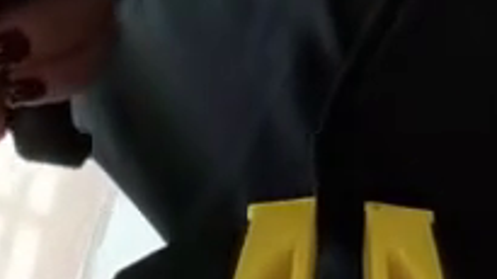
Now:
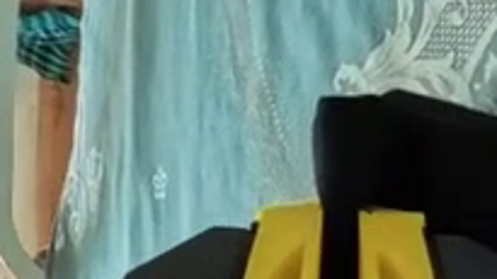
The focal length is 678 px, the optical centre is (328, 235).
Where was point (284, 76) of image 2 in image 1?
out of view
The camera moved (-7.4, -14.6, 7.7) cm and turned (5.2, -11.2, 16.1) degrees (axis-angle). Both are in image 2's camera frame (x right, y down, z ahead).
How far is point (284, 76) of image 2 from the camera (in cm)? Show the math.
In image 1: out of view, so can't triangulate
Depth by eye ≈ 26.8 cm
